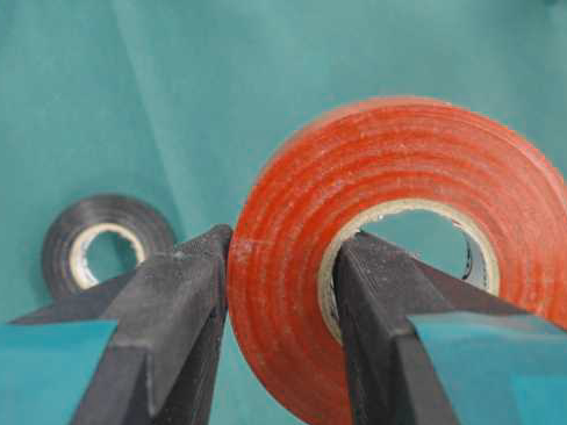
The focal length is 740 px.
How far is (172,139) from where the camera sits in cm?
38.7

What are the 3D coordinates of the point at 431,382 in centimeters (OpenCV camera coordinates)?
(1.5, 1.8, 7.7)

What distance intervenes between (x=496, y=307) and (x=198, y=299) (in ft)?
0.143

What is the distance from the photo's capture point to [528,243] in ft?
0.443

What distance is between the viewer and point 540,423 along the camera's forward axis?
69 millimetres

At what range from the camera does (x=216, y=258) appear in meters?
0.132

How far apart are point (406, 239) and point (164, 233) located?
0.125 m

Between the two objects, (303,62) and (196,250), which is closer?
(196,250)

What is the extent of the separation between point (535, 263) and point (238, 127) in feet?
0.874

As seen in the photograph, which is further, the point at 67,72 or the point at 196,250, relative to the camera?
the point at 67,72

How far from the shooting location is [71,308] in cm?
10.2

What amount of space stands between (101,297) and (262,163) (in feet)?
0.934

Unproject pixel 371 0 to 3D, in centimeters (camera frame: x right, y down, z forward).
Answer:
(4.6, -11.1, 38.7)

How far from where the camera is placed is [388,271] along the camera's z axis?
11.6cm

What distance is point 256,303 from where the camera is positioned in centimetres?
14.2

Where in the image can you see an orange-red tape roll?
(413, 246)

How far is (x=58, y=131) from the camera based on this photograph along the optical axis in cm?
38.5

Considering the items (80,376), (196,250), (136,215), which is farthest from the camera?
(136,215)
